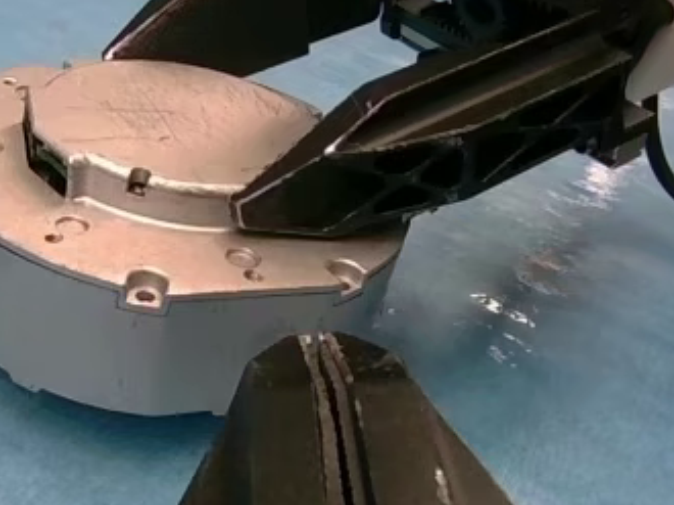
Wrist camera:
The 3D distance between the point at (139, 334) and the motor housing near (78, 301) comes to 1cm.
The distance of the point at (658, 424) from the point at (111, 254) is about 13cm.
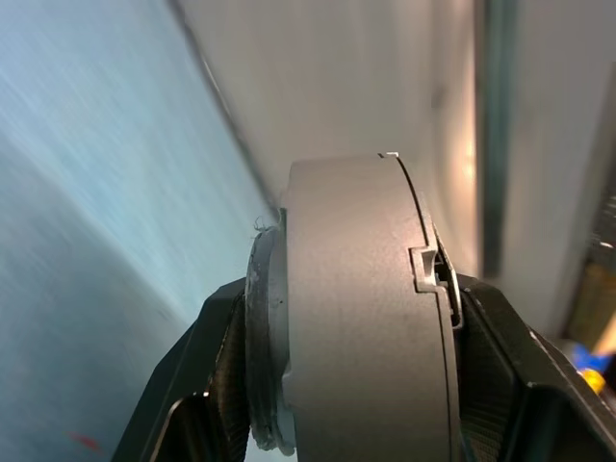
The 3D distance between the point at (397, 261) and the point at (55, 286) comes to 9cm.
The distance of the point at (400, 439) from the motor housing near (356, 318) is about 2cm.
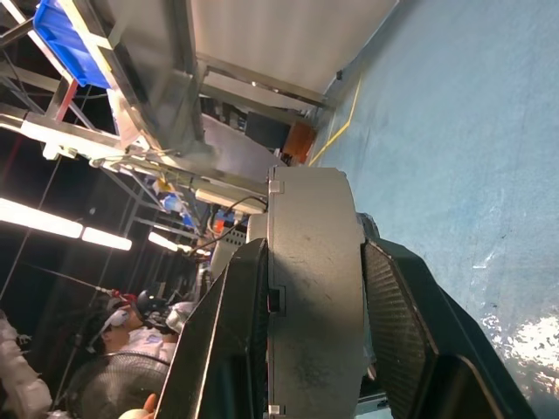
The 3D distance between the housing near (311, 289) and the point at (172, 161) comes to 87cm.
The distance of the point at (453, 127) from the point at (474, 188) is about 8cm.
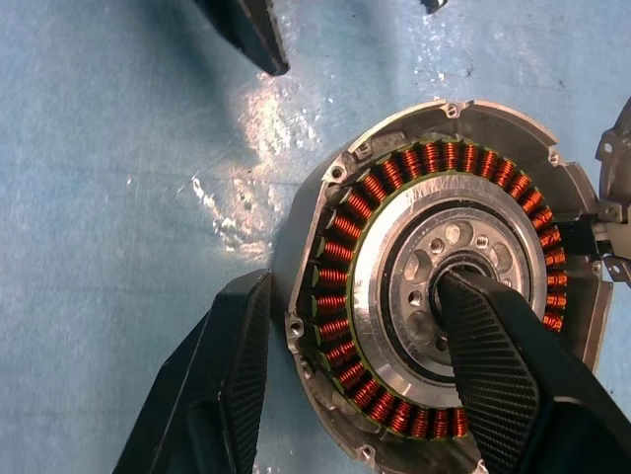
The 3D distance between the point at (228, 394) and the copper windings near (344, 231) comes to 5cm.
The distance of the point at (453, 433) from the point at (192, 25) is about 15cm.
